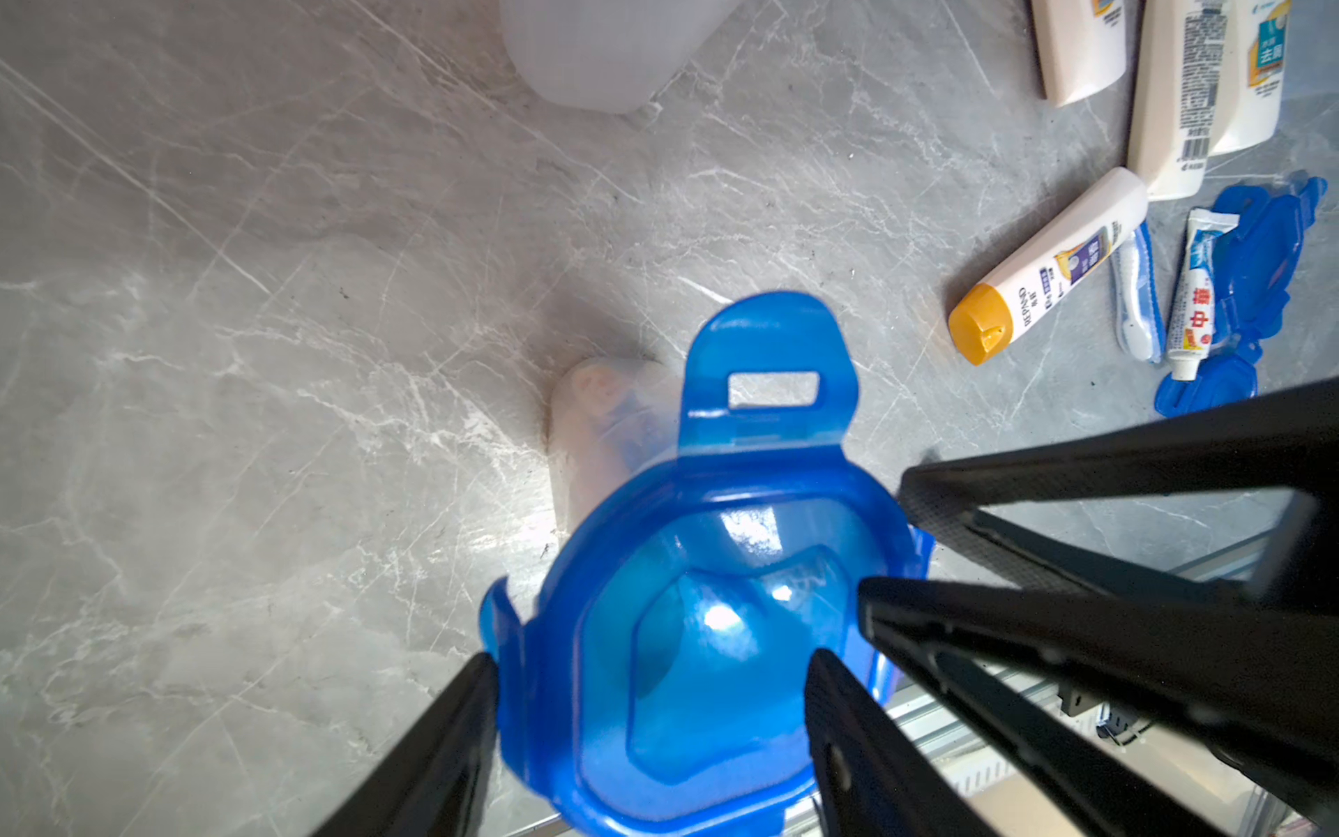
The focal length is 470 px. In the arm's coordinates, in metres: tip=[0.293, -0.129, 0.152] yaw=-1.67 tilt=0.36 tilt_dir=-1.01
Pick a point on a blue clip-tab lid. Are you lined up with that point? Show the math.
Blue clip-tab lid: at (696, 566)
Going straight down, the gripper lands at: (655, 676)
Offset right in the picture ≈ 0.005 m
Offset up in the picture ≈ 0.027 m
Picture right, in the arm's axes = (cos(yaw), sin(yaw)) = (cos(-1.67), sin(-1.67)) = (-0.099, -0.995)
Picture up, in the arm's axes = (-sin(yaw), cos(yaw)) = (0.995, -0.099)
Move = offset right × picture right + offset up × picture up = 0.005 × (-0.099, -0.995) + 0.027 × (0.995, -0.099) = (0.026, -0.008) m
Target = tip + move = (0.293, -0.129) + (0.026, -0.008) = (0.319, -0.137) m
Distance to move = √(0.026² + (-0.008)²) = 0.027 m
Lined up (within 0.02 m)? 0.027 ≥ 0.02, so no
